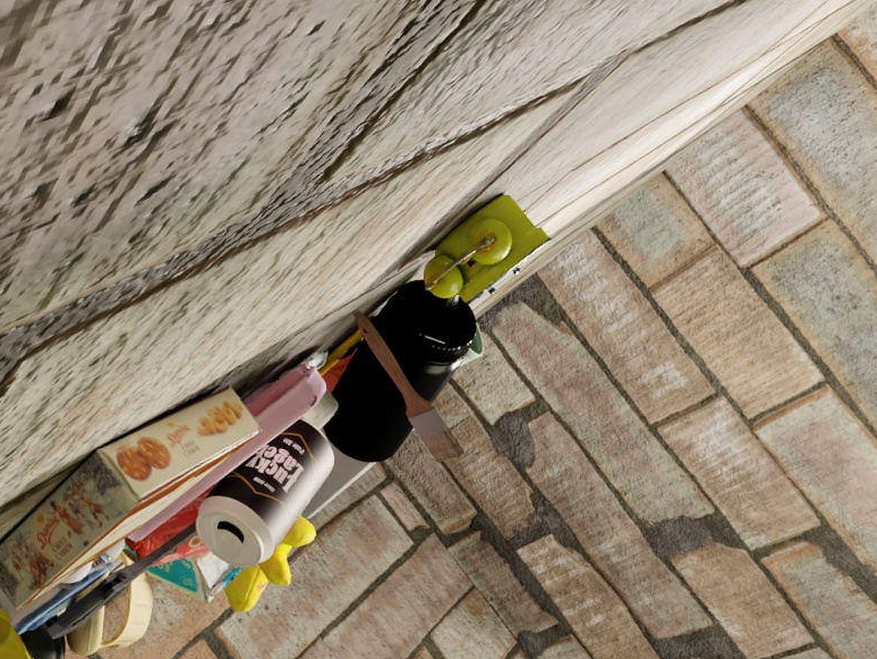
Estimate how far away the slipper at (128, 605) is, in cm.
100.2
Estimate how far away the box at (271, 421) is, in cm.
86.8
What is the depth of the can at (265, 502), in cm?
87.3
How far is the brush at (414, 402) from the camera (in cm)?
85.0
